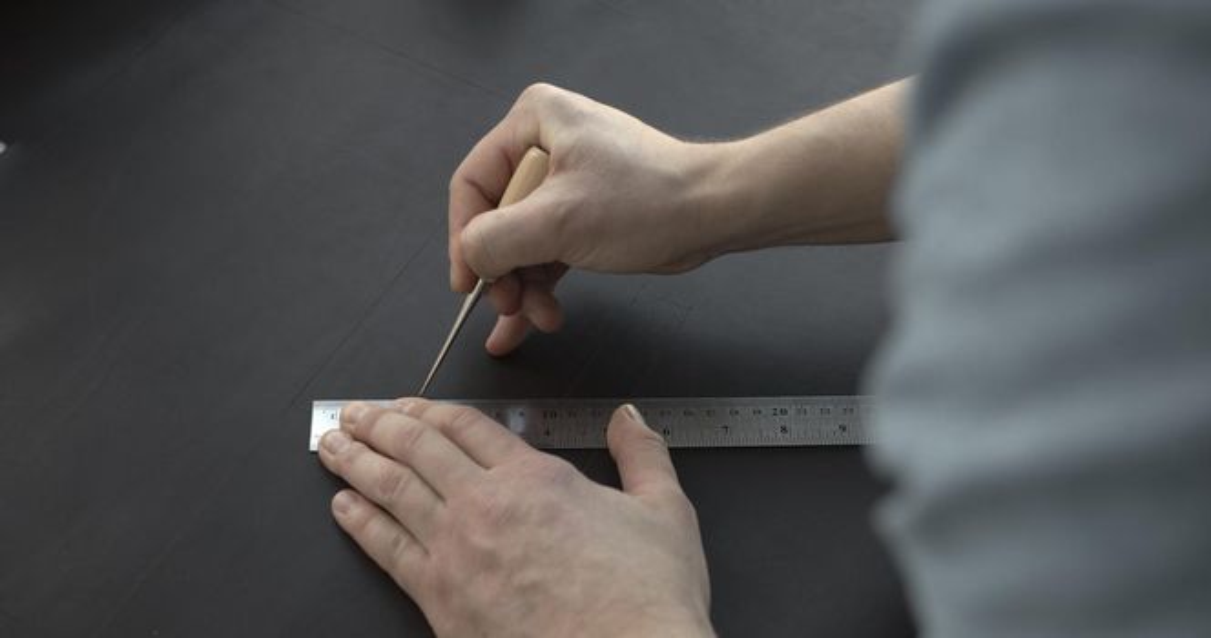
Give me the depth of the metal ruler near (666, 418). Use m. Digits only.

0.556

